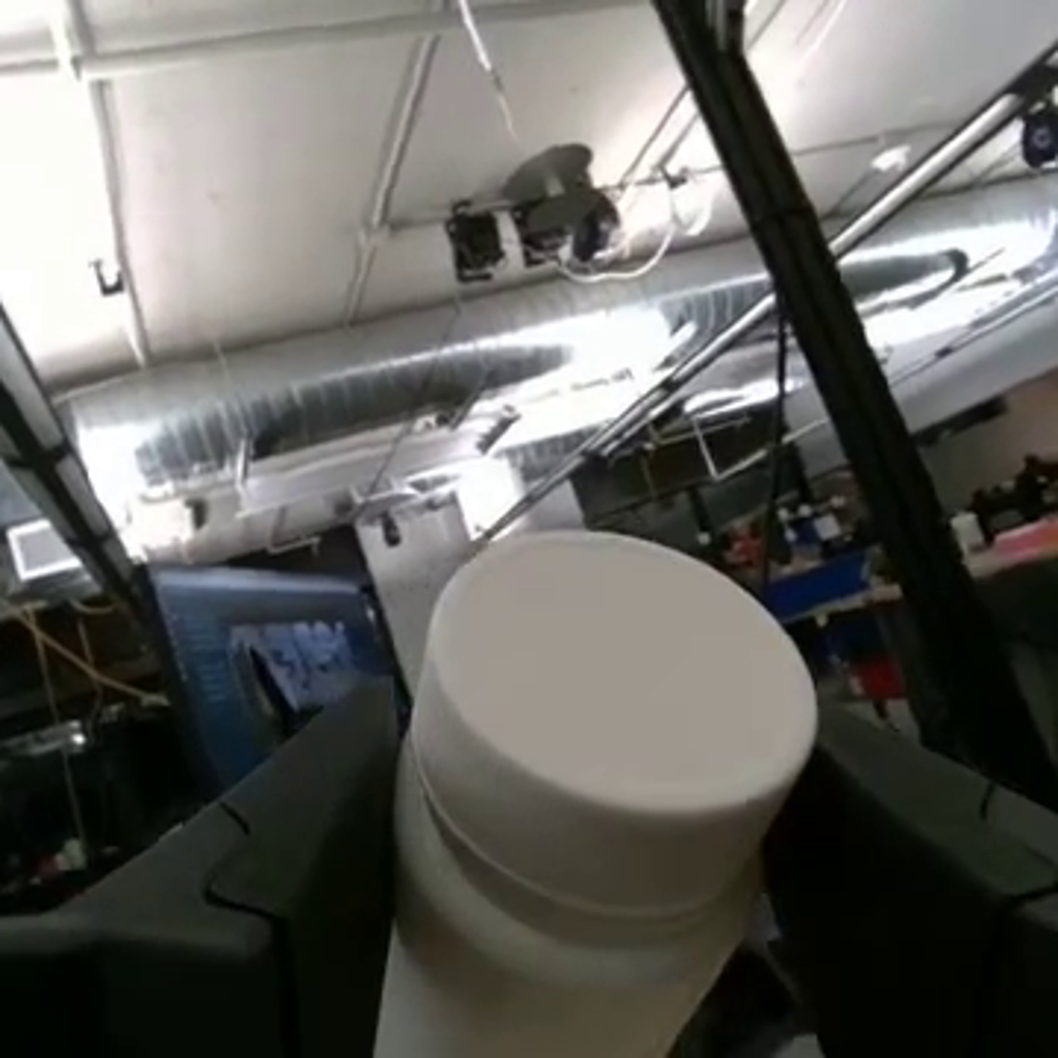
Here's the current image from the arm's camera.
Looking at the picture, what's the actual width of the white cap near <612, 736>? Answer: 0.03 m, roughly.
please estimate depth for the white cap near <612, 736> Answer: Around 0.08 m.
